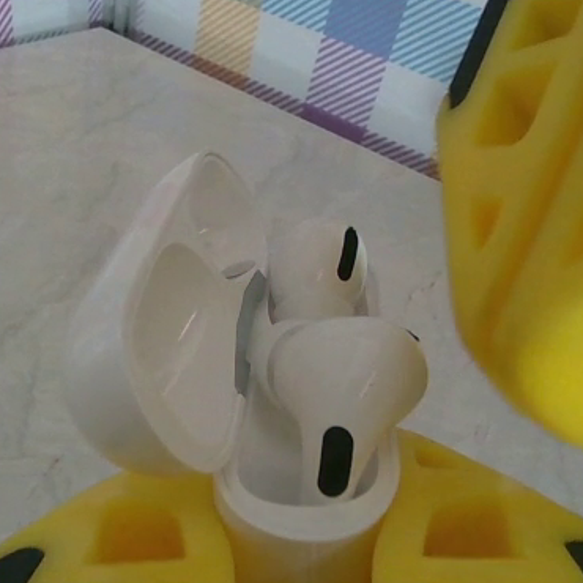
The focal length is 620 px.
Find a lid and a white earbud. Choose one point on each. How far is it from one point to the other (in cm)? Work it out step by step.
Lid: at (158, 367), depth ≈ 6.2 cm
White earbud: at (320, 263), depth ≈ 9.2 cm
Gap across the image ≈ 2.0 cm
Depth gap = 9.2 - 6.2 = 3.0 cm
Straight-line distance = sqrt(gap across the image^2 + depth gap^2) = sqrt(2.0^2 + 3.0^2) = 3.6 cm
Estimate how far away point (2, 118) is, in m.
0.562
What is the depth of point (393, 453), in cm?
6.8
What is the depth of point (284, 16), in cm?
75.8
